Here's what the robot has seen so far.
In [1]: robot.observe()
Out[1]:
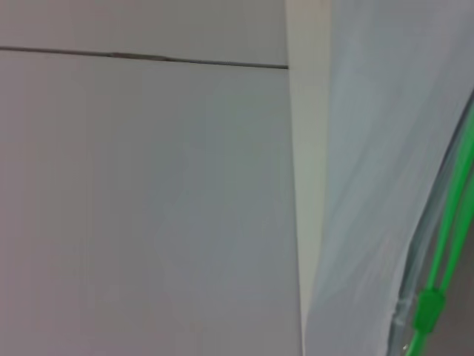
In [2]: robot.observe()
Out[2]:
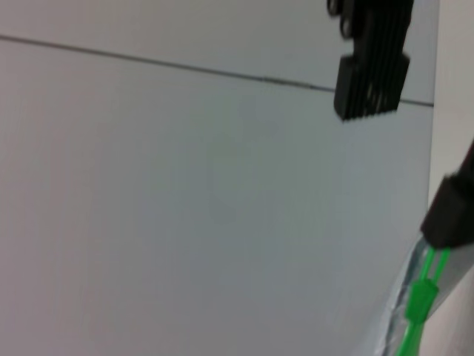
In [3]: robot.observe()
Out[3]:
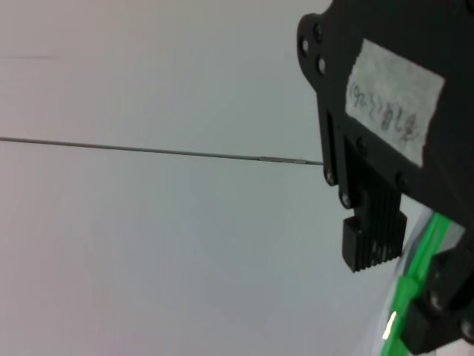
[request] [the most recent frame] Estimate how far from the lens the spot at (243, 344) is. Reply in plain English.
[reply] Close to 37.7cm.
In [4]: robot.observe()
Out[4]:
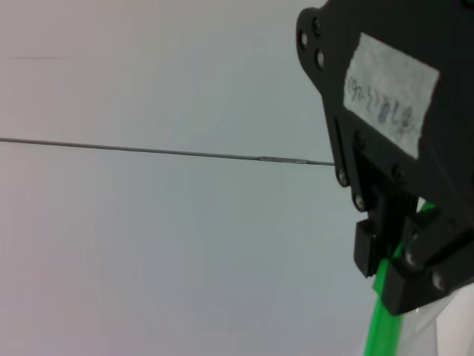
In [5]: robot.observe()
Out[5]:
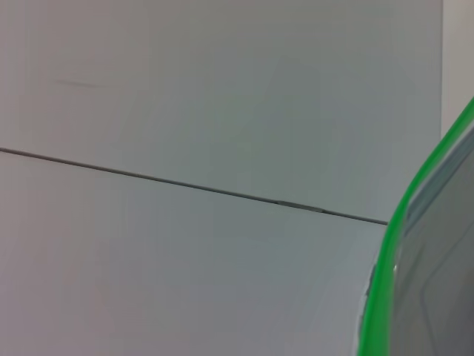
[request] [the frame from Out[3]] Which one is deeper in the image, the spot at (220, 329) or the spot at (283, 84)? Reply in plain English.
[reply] That would be the spot at (283, 84).
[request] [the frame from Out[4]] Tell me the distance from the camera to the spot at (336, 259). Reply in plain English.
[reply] 40.3cm, roughly.
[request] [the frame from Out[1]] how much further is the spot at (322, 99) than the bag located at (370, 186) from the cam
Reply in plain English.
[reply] Just about 6.7cm.
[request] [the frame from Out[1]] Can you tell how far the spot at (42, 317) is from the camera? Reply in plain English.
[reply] Approximately 33.8cm.
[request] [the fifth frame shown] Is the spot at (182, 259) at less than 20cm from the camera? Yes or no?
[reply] No
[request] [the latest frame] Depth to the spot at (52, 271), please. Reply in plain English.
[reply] I'd say 40.8cm.
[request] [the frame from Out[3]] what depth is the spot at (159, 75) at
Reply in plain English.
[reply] Approximately 43.9cm.
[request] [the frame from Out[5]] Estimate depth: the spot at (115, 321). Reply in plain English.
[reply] About 39.6cm.
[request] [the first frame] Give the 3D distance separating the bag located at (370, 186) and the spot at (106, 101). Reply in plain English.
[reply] Somewhere around 22.1cm.
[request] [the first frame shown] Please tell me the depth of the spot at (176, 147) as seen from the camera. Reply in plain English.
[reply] About 38.1cm.
